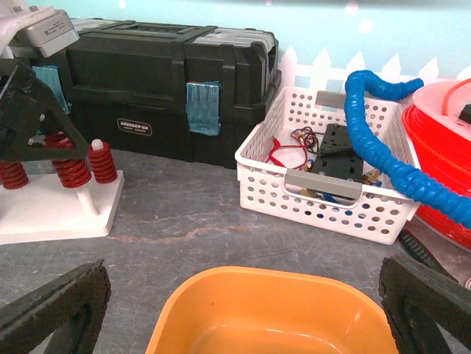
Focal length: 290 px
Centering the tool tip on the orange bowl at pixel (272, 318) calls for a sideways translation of 1.2 in to the right.
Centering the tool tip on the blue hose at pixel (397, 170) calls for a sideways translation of 6.1 in to the right.
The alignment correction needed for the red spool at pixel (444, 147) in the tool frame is 9.3 in to the right and 1.8 in down.
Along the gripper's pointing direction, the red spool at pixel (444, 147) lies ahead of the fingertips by 9.3 in.
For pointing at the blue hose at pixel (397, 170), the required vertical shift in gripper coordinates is down.
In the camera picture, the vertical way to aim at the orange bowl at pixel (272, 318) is down.
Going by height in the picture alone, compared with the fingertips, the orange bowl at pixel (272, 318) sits lower.
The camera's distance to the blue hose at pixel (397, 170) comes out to 10.9 in.
